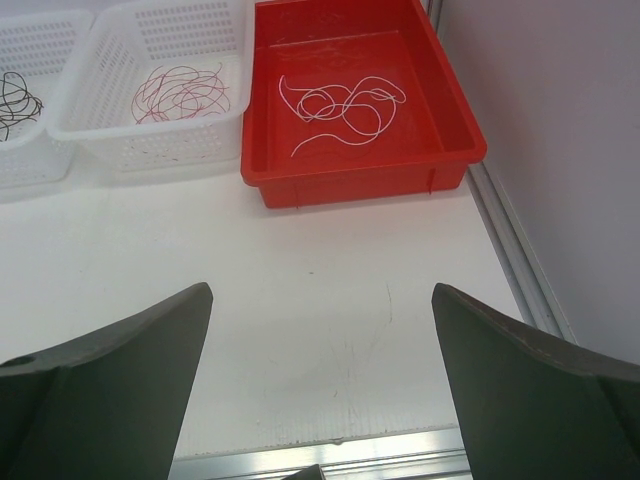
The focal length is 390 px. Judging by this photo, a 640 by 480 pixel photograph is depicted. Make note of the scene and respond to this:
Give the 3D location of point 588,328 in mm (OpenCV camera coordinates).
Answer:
(286, 89, 412)

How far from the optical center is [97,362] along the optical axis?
74 mm

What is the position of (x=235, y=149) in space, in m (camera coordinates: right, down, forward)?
(-0.123, -0.138, 0.562)

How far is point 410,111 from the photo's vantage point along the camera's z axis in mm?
610

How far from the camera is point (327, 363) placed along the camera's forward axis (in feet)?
1.338

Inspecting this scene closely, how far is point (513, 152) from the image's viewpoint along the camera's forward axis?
0.528m

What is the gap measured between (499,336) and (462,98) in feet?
1.639

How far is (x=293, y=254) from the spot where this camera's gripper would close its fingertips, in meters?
0.338

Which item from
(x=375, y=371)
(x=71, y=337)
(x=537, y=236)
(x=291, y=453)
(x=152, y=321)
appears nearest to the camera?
(x=152, y=321)

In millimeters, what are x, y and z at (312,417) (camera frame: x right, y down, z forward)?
(-8, 168, 380)

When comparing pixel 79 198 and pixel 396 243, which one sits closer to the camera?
pixel 396 243

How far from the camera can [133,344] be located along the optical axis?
0.087m

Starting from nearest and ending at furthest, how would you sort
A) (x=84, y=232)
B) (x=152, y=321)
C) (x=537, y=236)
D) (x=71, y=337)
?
(x=152, y=321) < (x=71, y=337) < (x=537, y=236) < (x=84, y=232)

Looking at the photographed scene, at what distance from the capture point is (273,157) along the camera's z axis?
1.878 ft

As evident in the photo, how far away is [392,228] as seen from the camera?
1.630 ft

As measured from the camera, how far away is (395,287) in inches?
17.75

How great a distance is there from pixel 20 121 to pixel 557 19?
0.816 metres

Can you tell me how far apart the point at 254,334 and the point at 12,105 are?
0.653 meters

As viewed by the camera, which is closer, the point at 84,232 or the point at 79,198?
the point at 84,232

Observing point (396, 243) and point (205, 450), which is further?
point (396, 243)

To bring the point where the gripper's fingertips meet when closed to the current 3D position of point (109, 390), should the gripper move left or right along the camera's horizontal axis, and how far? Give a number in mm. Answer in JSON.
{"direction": "left", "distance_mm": 41}

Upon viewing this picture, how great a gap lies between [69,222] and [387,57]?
0.583 m

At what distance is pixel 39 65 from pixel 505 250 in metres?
0.863

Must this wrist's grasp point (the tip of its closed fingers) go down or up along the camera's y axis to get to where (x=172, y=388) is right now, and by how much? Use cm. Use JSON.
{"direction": "down", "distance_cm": 2.3}

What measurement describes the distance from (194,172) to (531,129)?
0.462m

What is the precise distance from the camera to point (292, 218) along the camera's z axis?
20.37 inches

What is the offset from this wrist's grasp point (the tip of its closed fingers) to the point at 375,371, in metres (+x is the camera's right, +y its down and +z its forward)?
(0.057, 0.112, 0.250)
